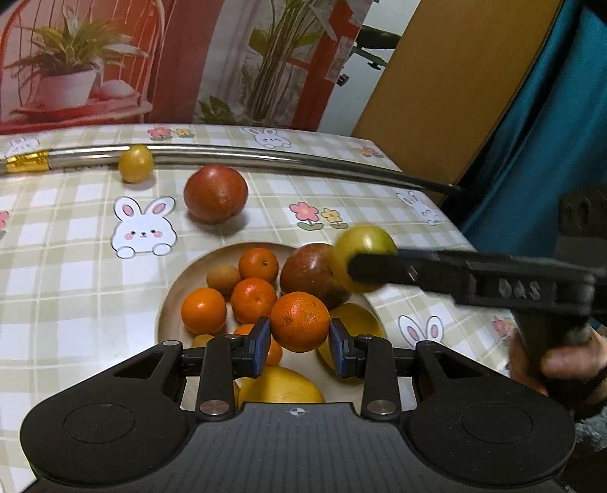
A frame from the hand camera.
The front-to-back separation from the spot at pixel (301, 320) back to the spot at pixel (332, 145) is 17.4 inches.
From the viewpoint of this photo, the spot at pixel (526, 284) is 3.7 inches away.
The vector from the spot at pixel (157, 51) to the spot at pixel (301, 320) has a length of 25.5 inches.
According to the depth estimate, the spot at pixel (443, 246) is 17.8 inches from the camera.
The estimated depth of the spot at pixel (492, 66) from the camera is 17.2 inches.
